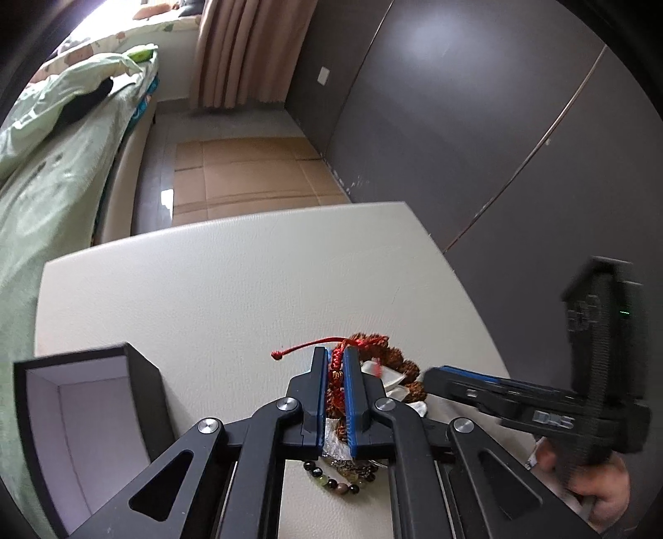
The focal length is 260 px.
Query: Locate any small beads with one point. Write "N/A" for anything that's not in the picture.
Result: [332, 483]
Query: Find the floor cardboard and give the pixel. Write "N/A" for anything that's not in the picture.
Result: [249, 174]
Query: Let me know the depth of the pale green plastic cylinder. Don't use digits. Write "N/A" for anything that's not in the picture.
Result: N/A
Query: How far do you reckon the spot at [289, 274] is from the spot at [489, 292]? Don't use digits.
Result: Five hundred sixty-two millimetres.
